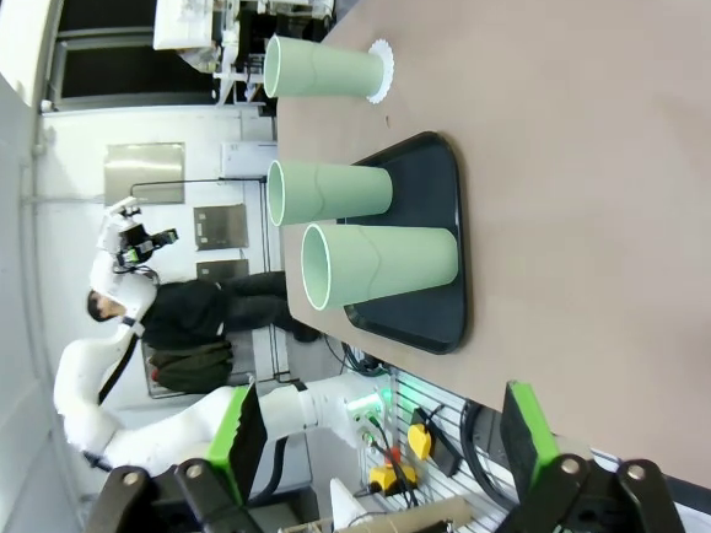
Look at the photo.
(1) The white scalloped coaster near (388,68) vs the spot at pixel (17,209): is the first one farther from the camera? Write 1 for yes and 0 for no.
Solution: 0
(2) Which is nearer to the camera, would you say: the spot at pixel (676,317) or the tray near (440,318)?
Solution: The spot at pixel (676,317).
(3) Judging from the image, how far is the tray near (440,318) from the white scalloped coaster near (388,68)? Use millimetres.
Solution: About 355 millimetres.
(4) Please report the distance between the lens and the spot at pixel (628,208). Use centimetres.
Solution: About 28.7 centimetres.
